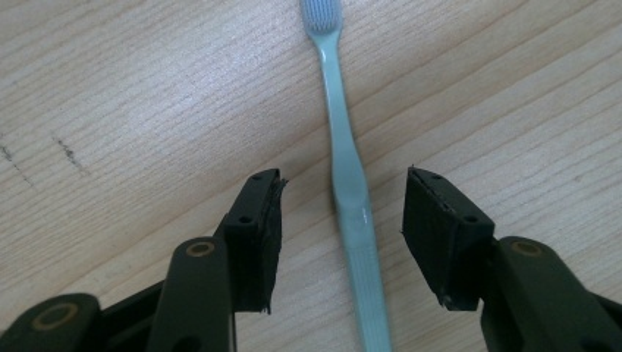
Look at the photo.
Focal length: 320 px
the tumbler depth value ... Not visible.
pale green toothbrush position in the image ... (351, 198)
